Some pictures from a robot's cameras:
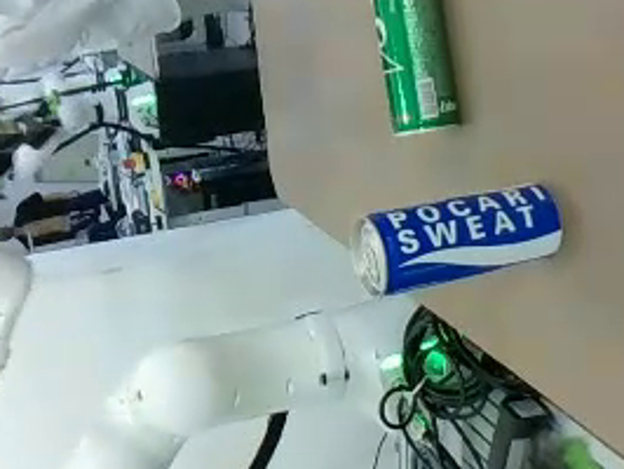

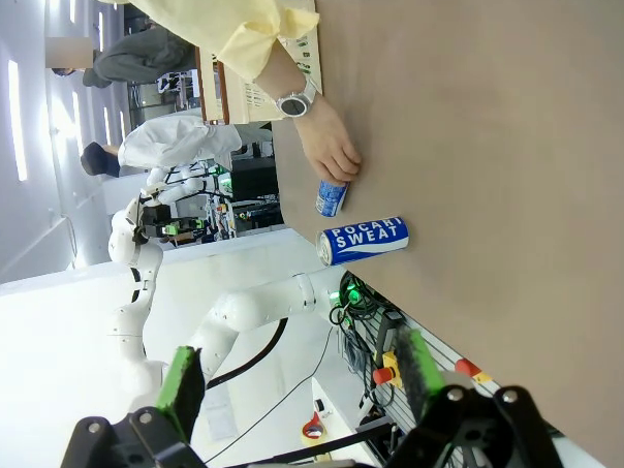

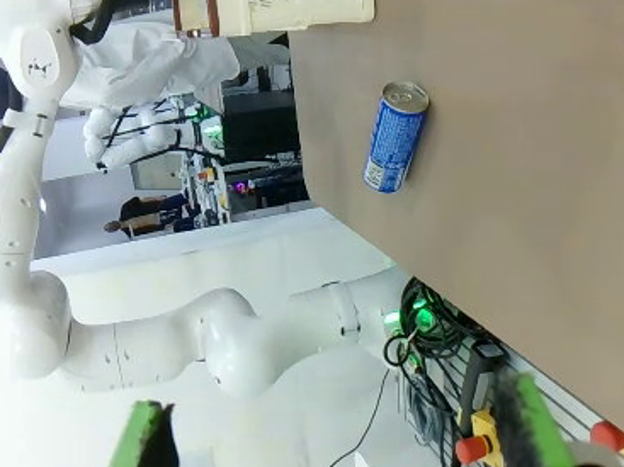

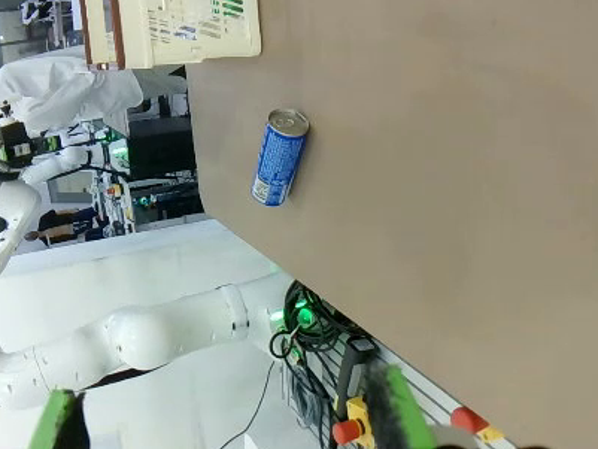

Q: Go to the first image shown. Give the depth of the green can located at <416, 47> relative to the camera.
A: 61.2cm
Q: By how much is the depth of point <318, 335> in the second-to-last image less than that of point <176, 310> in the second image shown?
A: 92.7cm
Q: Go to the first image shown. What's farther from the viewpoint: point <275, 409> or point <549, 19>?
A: point <275, 409>
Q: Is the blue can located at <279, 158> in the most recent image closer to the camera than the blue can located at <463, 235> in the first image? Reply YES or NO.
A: NO
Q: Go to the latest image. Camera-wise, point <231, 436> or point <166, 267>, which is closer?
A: point <166, 267>
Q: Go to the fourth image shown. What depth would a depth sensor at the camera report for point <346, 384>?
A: 89.5cm
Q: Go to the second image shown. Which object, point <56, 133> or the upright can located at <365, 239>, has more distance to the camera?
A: point <56, 133>
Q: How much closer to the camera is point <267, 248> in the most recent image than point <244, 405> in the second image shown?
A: 136.7cm
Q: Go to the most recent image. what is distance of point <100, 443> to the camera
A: 203.5cm
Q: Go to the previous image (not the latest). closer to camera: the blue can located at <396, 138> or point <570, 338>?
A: point <570, 338>
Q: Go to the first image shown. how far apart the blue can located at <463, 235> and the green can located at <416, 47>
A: 17.2cm
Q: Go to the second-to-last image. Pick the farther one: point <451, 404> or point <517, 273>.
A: point <451, 404>
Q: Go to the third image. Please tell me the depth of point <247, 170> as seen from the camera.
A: 380.7cm
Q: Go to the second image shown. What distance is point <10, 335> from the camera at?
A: 156.9cm
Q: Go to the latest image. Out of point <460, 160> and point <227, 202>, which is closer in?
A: point <460, 160>
